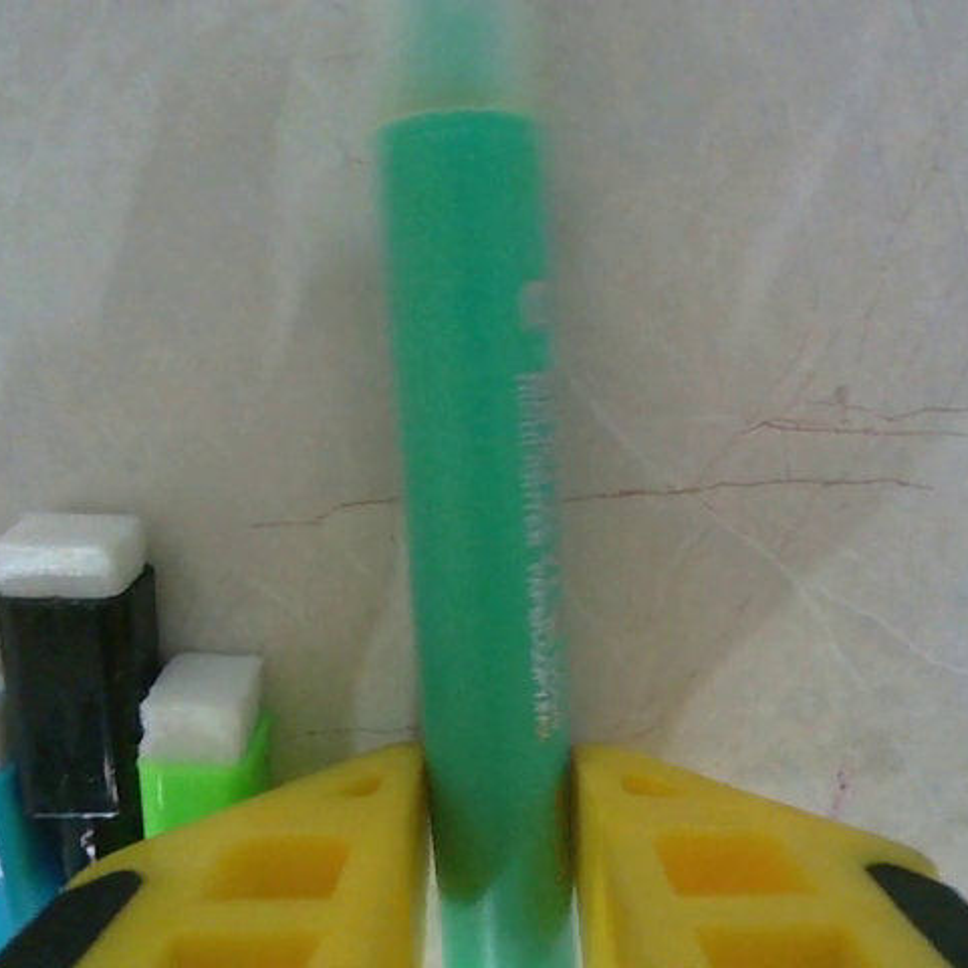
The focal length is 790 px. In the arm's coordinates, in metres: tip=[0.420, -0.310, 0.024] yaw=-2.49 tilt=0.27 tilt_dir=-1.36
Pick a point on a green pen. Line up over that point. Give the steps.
Green pen: pixel (476, 503)
Spot straight below the gripper: (501, 786)
Offset right in the image: about -0.004 m
Offset up in the image: about 0.037 m
Image right, in the arm's axes = (cos(yaw), sin(yaw)) = (cos(-2.49), sin(-2.49)) = (-0.795, -0.606)
Image up, in the arm's axes = (-sin(yaw), cos(yaw)) = (0.606, -0.795)
Move = offset right * image right + offset up * image up = -0.004 * (-0.795, -0.606) + 0.037 * (0.606, -0.795) = (0.026, -0.027) m
New position = tip + move = (0.420, -0.310) + (0.026, -0.027) = (0.446, -0.337) m
Length of the move = sqrt(0.026^2 + (-0.027)^2) = 0.037 m
Lined up already (within 0.02 m)? 0.037 >= 0.02, so no
